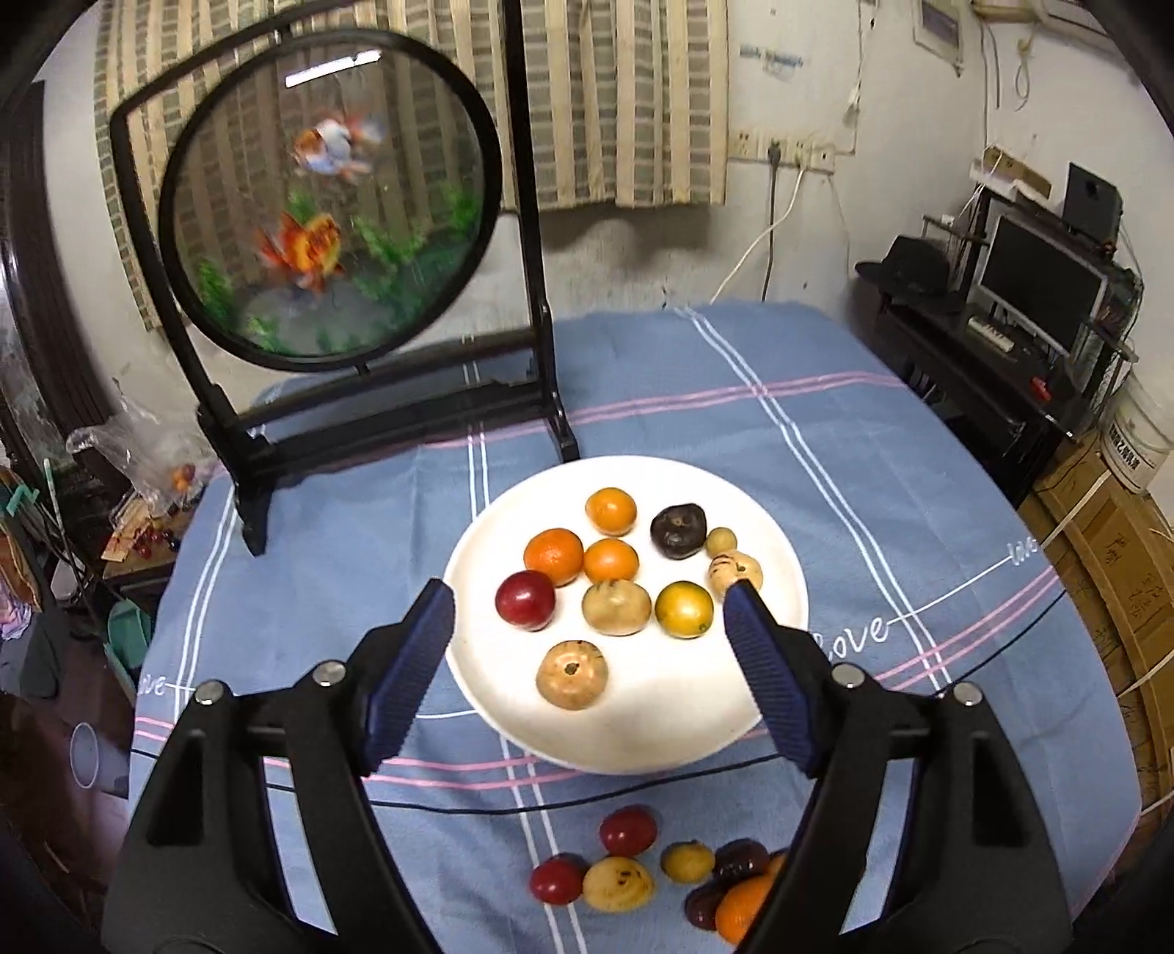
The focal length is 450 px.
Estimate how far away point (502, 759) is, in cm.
23.5
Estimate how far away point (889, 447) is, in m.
0.396
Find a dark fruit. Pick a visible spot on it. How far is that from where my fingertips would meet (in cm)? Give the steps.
Where the fingertips would meet: at (585, 582), depth ≈ 13.1 cm
Dark fruit: at (679, 530), depth ≈ 33.1 cm
Forward = object depth - fingertip depth = 33.1 - 13.1 = 20.0 cm
Right of the fingertips ≈ 7.0 cm
Down from the fingertips ≈ 1.5 cm
Total distance = √(forward² + right² + down²) = √(20.0² + 7.0² + 1.5²) = 21.2 cm
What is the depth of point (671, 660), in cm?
28.0
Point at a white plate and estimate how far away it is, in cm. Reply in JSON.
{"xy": [778, 580], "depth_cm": 29.8}
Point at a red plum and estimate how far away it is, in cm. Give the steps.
Pixel: (525, 600)
Edges: (494, 601), (555, 601)
Size in the image = 555 - 494 = 61 px
Physical size ≈ 4.0 cm
Depth = focal length · physical size / size in the image = 450 · 4.0 / 61 = 29.5 cm
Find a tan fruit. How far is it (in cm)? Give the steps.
Pixel: (617, 606)
Edges: (581, 608), (651, 608)
Size in the image = 651 - 581 = 70 px
Physical size ≈ 4.6 cm
Depth = focal length · physical size / size in the image = 450 · 4.6 / 70 = 29.6 cm
